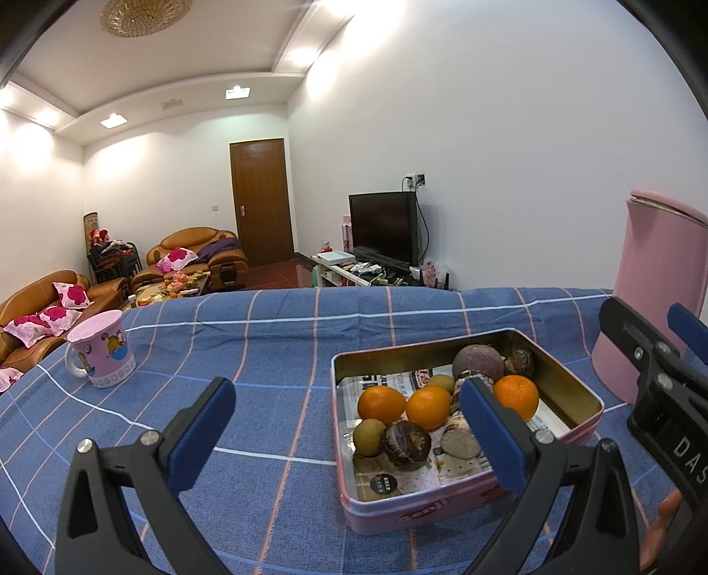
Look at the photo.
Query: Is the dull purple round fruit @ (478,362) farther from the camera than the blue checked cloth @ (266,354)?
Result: No
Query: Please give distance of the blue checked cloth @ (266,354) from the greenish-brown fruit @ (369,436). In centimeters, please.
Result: Approximately 17.7 cm
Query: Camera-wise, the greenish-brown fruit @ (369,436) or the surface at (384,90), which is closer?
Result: The greenish-brown fruit @ (369,436)
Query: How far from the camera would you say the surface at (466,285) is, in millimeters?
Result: Approximately 1372 mm
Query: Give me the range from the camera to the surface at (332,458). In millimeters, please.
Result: Approximately 184 mm
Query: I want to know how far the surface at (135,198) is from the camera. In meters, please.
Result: Approximately 2.970 m
